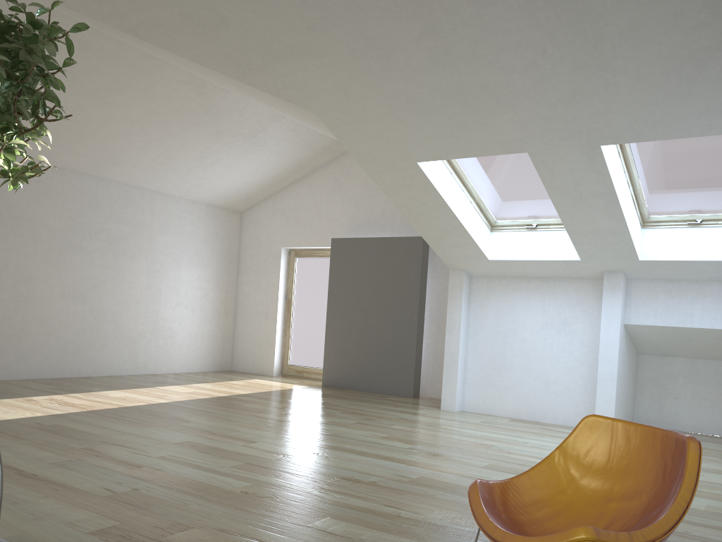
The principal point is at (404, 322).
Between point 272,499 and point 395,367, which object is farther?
point 395,367

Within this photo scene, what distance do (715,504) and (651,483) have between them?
7.24ft

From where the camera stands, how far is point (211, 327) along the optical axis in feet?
34.5

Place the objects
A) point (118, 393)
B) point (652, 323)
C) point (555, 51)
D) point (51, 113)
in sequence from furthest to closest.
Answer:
1. point (118, 393)
2. point (652, 323)
3. point (555, 51)
4. point (51, 113)

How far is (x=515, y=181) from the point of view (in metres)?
6.23

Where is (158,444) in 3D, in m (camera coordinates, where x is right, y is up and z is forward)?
(-1.85, -0.91, 4.71)

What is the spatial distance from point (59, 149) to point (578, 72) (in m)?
6.59

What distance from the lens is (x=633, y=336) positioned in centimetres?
698

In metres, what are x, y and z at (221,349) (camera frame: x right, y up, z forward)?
(-3.13, -0.46, 10.72)

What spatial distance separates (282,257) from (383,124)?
18.2ft

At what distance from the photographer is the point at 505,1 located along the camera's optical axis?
3.79 metres

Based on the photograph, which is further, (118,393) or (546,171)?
(118,393)

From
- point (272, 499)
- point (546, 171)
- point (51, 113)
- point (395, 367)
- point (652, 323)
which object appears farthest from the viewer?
point (395, 367)

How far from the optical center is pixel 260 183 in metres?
10.1

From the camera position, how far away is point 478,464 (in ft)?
15.6

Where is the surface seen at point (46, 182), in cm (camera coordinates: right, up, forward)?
(-461, 181, 806)

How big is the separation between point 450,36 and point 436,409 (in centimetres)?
456

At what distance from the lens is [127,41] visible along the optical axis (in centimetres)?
595

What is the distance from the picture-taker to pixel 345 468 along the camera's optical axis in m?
4.34

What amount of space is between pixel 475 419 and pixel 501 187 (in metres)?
2.56

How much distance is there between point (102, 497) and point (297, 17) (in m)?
3.33

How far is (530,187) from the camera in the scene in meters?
6.25

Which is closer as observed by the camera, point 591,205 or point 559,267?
point 591,205
